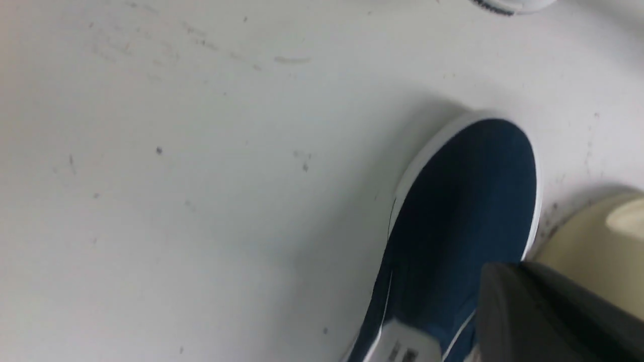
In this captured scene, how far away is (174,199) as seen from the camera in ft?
1.01

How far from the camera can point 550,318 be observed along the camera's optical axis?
0.09 metres

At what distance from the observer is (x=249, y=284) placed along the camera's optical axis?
1.024ft

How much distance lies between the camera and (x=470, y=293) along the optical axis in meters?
0.23

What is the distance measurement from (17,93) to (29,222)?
8.8 cm

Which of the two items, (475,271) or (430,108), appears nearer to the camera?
(475,271)

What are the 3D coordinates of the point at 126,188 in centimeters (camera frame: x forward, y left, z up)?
(30.9, 13.2, -0.2)

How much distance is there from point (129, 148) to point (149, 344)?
0.13 m

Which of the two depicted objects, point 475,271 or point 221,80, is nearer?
point 475,271

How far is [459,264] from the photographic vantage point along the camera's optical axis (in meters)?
0.23

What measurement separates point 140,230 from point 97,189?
40mm

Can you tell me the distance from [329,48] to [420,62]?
6.4 cm

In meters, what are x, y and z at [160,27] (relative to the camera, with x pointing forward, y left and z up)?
(0.312, 0.110, 0.107)

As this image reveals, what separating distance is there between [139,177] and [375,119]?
166 mm

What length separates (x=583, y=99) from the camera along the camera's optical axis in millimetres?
322

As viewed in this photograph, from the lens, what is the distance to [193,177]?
310 millimetres

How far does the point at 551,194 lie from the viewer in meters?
0.32

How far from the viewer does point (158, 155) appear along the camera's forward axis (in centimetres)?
30.9

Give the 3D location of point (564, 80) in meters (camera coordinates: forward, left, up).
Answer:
(0.322, -0.170, 0.073)

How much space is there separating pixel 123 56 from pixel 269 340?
218mm

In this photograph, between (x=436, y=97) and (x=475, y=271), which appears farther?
(x=436, y=97)
